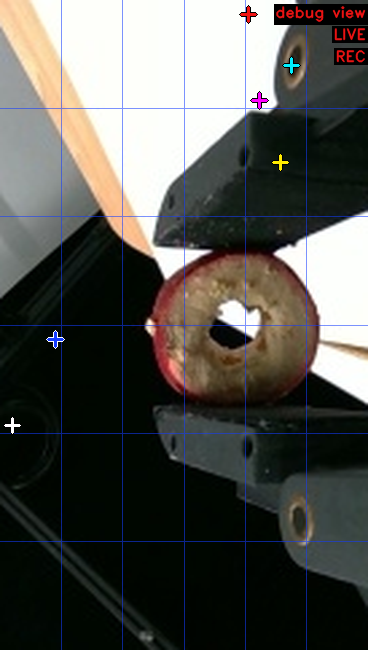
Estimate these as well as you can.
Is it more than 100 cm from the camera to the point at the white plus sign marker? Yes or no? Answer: yes
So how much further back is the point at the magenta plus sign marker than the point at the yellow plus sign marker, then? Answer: I'd say 21.2 cm.
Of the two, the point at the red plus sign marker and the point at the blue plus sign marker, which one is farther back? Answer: I'd go with the point at the blue plus sign marker.
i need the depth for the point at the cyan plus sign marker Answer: Roughly 7.3 cm.
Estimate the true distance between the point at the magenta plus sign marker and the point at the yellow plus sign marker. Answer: That's roughly 22.9 cm.
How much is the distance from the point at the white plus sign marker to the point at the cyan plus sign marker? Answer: They're about 148.9 cm apart.
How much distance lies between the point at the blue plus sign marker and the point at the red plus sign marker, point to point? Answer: 131.5 cm
